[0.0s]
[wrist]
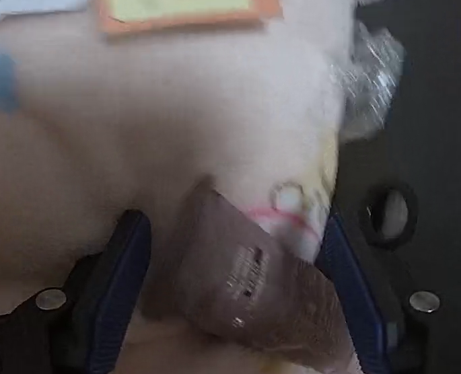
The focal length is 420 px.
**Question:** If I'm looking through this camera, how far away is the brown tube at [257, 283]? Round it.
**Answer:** around 4 inches

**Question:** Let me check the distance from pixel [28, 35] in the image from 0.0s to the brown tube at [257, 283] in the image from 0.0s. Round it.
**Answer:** around 3 inches

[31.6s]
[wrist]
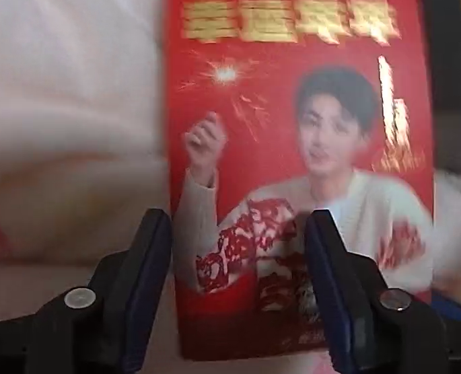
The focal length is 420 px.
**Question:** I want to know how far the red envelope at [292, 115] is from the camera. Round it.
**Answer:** around 5 inches

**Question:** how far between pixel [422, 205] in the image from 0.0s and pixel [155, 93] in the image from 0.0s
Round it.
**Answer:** around 3 inches

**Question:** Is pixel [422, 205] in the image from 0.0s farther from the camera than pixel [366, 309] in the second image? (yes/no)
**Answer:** yes

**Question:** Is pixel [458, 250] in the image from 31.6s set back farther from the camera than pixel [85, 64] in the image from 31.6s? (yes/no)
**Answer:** yes

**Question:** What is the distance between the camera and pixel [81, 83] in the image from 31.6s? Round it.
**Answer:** around 5 inches

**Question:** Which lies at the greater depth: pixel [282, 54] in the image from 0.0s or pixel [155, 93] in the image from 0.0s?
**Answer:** pixel [282, 54] in the image from 0.0s

